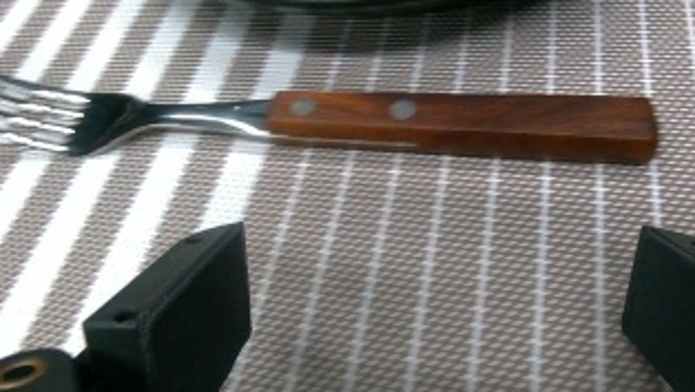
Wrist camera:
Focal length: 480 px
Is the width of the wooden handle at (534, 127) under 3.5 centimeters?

Yep.

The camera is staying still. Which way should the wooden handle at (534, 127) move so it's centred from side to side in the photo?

left

